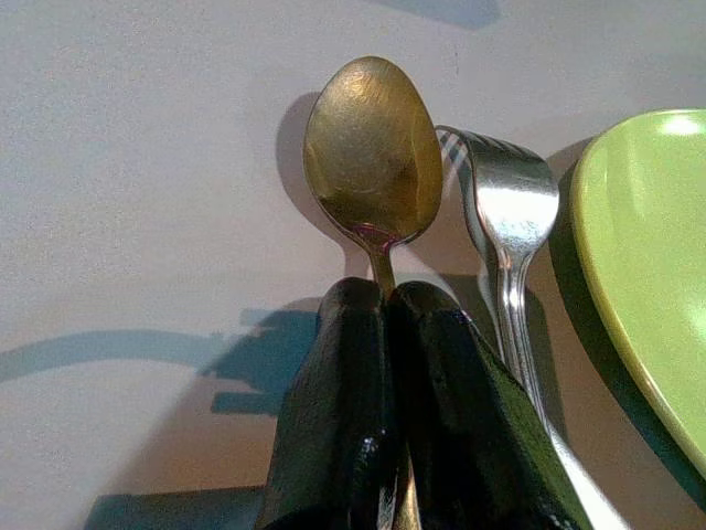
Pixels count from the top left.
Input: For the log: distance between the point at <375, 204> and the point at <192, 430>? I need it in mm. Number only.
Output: 69
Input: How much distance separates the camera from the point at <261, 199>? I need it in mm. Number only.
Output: 120
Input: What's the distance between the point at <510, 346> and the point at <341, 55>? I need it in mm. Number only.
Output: 109
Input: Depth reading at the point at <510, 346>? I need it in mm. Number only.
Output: 114
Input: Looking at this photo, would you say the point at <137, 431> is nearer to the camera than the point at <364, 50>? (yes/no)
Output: Yes
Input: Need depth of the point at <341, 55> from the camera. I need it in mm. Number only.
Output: 152
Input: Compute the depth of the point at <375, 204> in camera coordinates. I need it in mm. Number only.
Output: 120
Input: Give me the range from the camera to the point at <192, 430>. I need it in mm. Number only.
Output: 90
